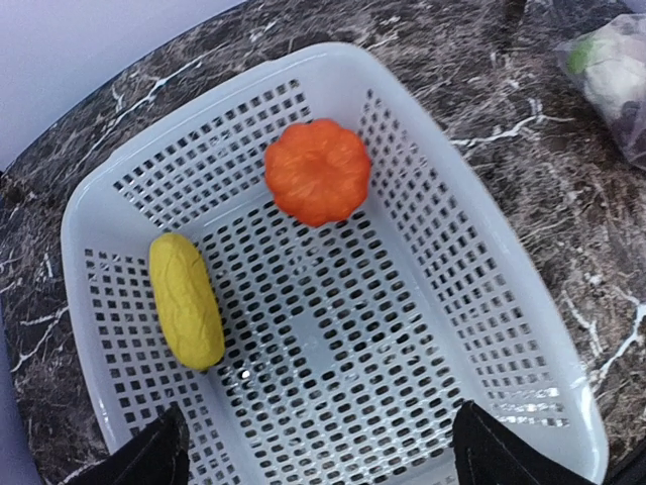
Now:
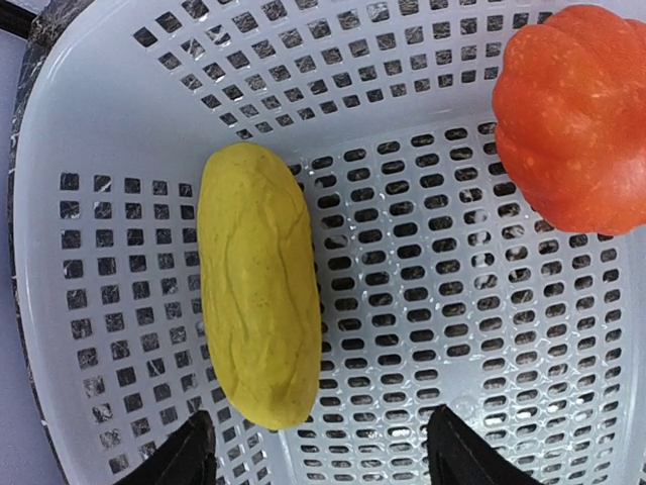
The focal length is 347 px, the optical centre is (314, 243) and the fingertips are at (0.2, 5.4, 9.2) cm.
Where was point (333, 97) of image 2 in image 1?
[205, 202]
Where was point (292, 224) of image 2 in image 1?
[193, 262]
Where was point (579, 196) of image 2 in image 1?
[301, 205]
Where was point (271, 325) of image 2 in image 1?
[189, 302]
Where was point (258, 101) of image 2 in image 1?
[170, 211]
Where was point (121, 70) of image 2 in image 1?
[107, 201]
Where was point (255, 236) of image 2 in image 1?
[177, 267]
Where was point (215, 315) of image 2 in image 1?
[163, 308]
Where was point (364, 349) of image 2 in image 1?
[248, 325]
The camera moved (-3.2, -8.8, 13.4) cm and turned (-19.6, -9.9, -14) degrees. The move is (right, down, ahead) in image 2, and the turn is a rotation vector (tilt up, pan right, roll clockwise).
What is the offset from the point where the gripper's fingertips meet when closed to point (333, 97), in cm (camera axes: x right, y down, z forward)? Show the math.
Match in image 1: (205, 202)
Lens distortion: too large to triangulate
Depth by eye ~ 13.6 cm
Right of the camera ~ 0.8 cm
Down from the camera ~ -6.1 cm
Offset = (right, down, depth) - fingertips = (0.8, -6.1, 13.6) - (0.2, 5.4, 9.2) = (0.6, -11.5, 4.4) cm
Would the fingertips close on that exact spot? no
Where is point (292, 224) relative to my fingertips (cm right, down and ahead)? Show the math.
Match in image 1: (193, 262)
Lens distortion: small
Corrected for the turn = (193, 262) rotated by (19.6, 9.9, 14) degrees = (266, 120)
Shift in y = 120 - 224 = -104 px
Pixels from centre = 120 - 243 = -123 px
Depth = (focal length * move down - pixels from centre * move ahead) / shift = (347 * (-8.8) - (-123) * 13.4) / (-104) = (-3053.6 - (-1648.2)) / (-104) = -1405.4 / (-104) = 13.5 cm
Right of the camera = (x - centre x) * depth / focal length = (292 - 314) * 13.5 / 347 = -0.9 cm
Down from the camera = (y - centre y) * depth / focal length = (224 - 243) * 13.5 / 347 = -0.7 cm
Offset = (right, down, depth) - fingertips = (-0.9, -0.7, 13.5) - (0.2, 5.4, 9.2) = (-1.1, -6.1, 4.3) cm
Would the fingertips close on that exact spot? no
